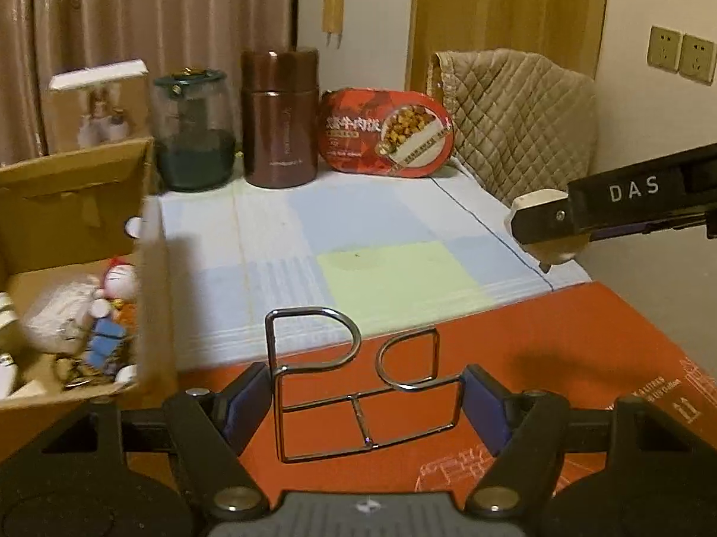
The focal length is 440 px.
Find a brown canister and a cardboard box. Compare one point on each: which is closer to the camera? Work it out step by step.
Brown canister: pixel (278, 82), depth ~ 54.2 cm
Cardboard box: pixel (97, 105), depth ~ 45.6 cm
Comparison: 45.6 < 54.2
Closer to the camera: cardboard box
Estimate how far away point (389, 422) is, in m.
0.297
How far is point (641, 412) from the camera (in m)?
0.080
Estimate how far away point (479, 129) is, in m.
0.763
